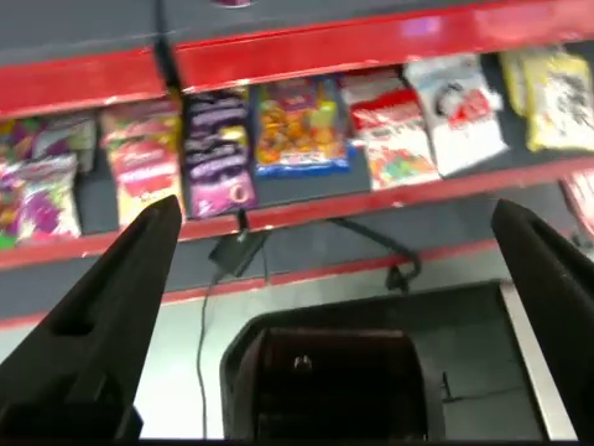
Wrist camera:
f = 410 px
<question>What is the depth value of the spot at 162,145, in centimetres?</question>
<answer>71 cm</answer>
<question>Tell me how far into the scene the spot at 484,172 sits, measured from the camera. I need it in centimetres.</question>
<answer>73 cm</answer>
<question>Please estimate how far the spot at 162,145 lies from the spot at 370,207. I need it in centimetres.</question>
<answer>38 cm</answer>
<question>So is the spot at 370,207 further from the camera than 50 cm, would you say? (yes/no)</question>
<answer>Yes</answer>
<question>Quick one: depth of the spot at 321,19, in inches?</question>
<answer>13 in</answer>
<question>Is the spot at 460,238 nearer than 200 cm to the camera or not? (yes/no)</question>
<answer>Yes</answer>
